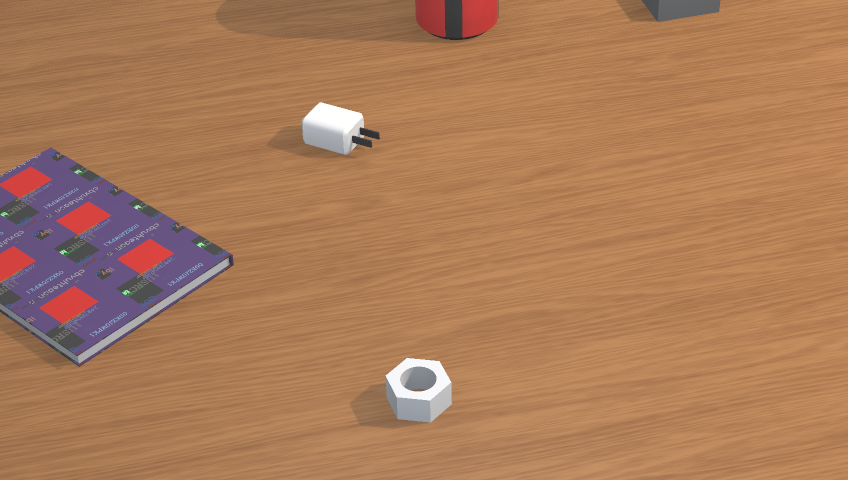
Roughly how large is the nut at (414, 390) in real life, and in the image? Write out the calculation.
Real size ≈ 4.3 cm
Edges: (386, 390), (451, 390)
Apparent size = 451 - 386 = 65 px
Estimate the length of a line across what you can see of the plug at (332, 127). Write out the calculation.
Real size ≈ 5.1 cm
Edges: (302, 119), (363, 136)
Apparent size = sqrt((363 - 302)^2 + (136 - 119)^2) = 63 px
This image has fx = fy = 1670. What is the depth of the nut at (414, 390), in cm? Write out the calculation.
Depth = focal length * real size / apparent size = 1670 * 4.3 / 65 = 110.5 cm
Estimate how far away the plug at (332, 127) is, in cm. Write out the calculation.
Depth = focal length * real size / apparent size = 1670 * 5.1 / 63 = 135.2 cm
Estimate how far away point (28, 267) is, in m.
1.23
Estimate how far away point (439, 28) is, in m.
1.47
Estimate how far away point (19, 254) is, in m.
1.24
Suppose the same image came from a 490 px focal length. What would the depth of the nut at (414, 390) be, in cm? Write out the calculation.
Depth = focal length * real size / apparent size = 490 * 4.3 / 65 = 32.4 cm
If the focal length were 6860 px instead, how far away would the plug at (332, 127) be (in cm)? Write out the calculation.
Depth = focal length * real size / apparent size = 6860 * 5.1 / 63 = 555.3 cm
